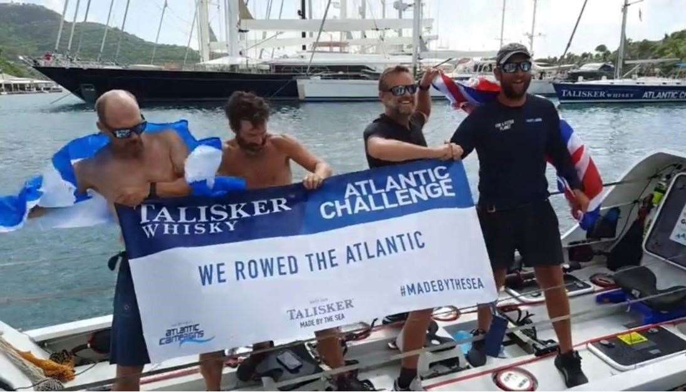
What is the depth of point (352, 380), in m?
3.176
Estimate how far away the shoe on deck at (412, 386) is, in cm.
319.7
